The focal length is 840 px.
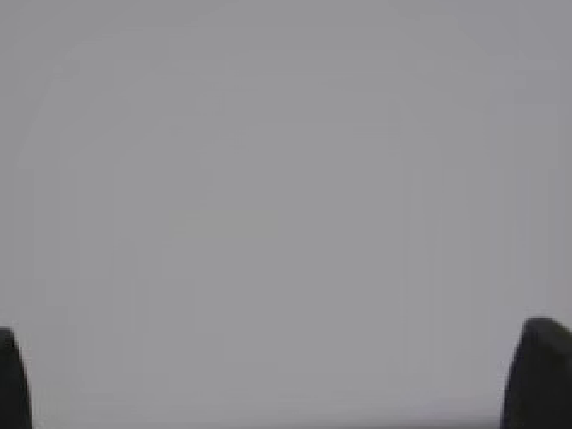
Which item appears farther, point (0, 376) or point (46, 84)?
point (46, 84)

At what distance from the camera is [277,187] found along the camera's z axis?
26.5cm

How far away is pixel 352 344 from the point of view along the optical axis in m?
0.301

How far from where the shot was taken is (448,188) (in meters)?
0.274

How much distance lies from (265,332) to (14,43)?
127 mm

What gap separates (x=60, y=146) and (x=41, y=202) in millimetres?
20

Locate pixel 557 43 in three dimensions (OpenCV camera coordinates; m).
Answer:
(0.082, -0.052, 0.256)

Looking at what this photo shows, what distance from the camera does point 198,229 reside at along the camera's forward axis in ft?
0.881

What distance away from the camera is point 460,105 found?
26.1cm

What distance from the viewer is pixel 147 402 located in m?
0.301

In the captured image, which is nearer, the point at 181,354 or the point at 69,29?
the point at 69,29

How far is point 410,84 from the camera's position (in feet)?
0.837

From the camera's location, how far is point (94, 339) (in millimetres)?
284

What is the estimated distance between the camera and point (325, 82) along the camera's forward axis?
251 mm

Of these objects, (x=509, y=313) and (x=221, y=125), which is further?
(x=509, y=313)

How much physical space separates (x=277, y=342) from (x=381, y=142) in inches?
3.24

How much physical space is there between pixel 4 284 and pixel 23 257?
1.2cm

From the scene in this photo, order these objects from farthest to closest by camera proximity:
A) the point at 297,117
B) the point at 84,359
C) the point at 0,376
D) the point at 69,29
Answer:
1. the point at 84,359
2. the point at 297,117
3. the point at 69,29
4. the point at 0,376

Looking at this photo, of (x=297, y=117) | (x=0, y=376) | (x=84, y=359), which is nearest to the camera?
(x=0, y=376)

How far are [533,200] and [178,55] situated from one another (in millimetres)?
128

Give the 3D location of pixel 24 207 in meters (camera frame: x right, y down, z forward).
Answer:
(-0.080, -0.002, 0.256)

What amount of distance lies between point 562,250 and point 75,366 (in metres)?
0.173

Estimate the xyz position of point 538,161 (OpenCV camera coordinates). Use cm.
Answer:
(8.2, -1.7, 27.4)
